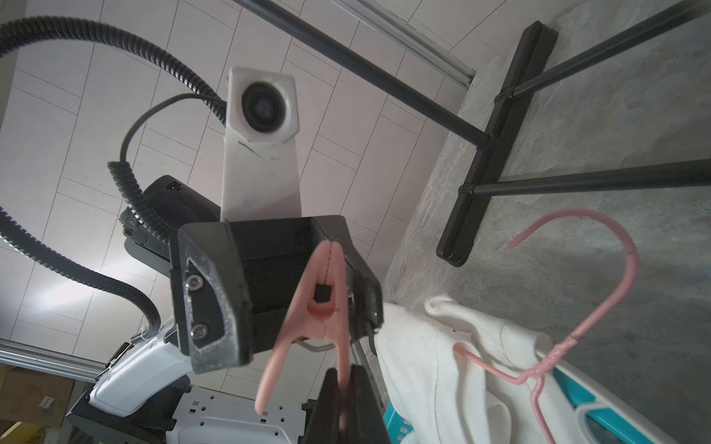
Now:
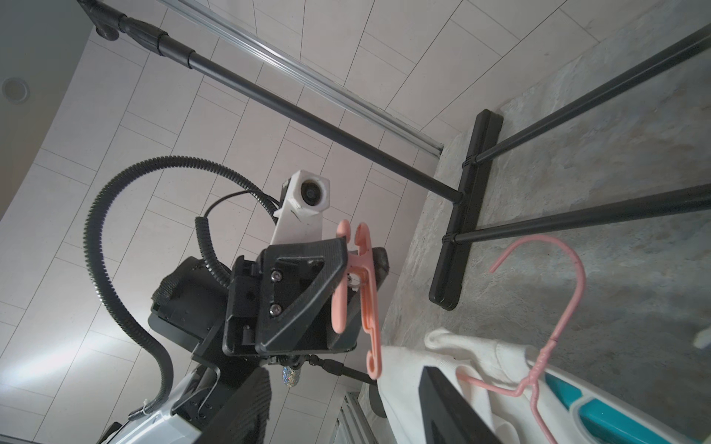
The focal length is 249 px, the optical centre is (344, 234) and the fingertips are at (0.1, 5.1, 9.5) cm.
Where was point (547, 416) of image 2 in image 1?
[548, 409]
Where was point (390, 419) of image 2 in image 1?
[382, 368]
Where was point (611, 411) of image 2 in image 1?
[622, 422]
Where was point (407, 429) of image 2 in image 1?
[398, 386]
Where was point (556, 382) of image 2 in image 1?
[565, 379]
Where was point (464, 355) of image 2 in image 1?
[466, 327]
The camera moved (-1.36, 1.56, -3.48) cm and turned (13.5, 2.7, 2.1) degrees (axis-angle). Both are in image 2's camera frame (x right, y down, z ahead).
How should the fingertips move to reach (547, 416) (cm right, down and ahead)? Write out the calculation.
Same point in image 1: (548, 409)
Lens distortion: small
With the camera's turn undone = (548, 409) rotated by (-13.5, -2.7, -2.1) degrees = (580, 495)
Disparity in y = 495 - 416 = 79 px
Pixels from centre = 495 - 234 = 261 px
Depth = (focal length * move down - pixels from centre * move ahead) / disparity = (249 * 1.56 - 261 * (-3.48)) / 79 = (388.44 - (-908.28)) / 79 = 1296.72 / 79 = 16.4 cm
Right of the camera: about 13.5 cm
Down from the camera: about 11.1 cm
Offset = (right, down, depth) - fingertips = (13.5, 11.1, 16.4) - (0.1, 5.1, 9.5) = (13.4, 6.0, 6.9) cm
Between the fingers? no
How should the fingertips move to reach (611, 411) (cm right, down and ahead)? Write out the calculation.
Same point in image 1: (622, 422)
Lens distortion: small
With the camera's turn undone = (622, 422) rotated by (-13.5, -2.7, -2.1) degrees = (666, 507)
Disparity in y = 507 - 411 = 96 px
Pixels from centre = 507 - 234 = 273 px
Depth = (focal length * move down - pixels from centre * move ahead) / disparity = (249 * 1.56 - 273 * (-3.48)) / 96 = (388.44 - (-950.04)) / 96 = 1338.48 / 96 = 13.9 cm
Right of the camera: about 15.0 cm
Down from the camera: about 9.2 cm
Offset = (right, down, depth) - fingertips = (15.0, 9.2, 13.9) - (0.1, 5.1, 9.5) = (14.9, 4.1, 4.4) cm
Between the fingers? no
